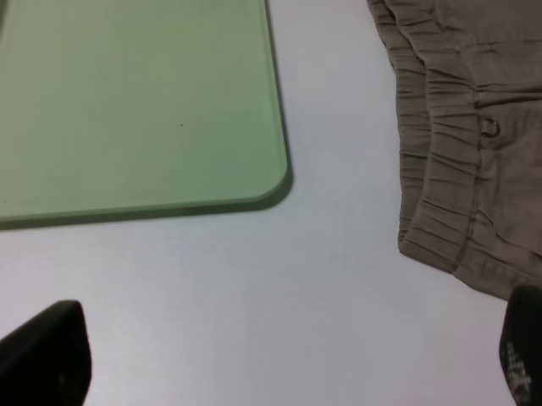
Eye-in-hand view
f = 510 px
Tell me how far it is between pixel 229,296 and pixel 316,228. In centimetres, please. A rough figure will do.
Approx. 8 cm.
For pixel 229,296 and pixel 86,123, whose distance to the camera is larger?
Pixel 86,123.
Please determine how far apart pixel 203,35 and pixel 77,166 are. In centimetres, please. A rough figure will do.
Approx. 17 cm.
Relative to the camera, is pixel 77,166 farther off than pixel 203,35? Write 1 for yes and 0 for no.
0
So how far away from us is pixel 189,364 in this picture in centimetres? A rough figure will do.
Approx. 33 cm.
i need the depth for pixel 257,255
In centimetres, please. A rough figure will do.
Approx. 37 cm.
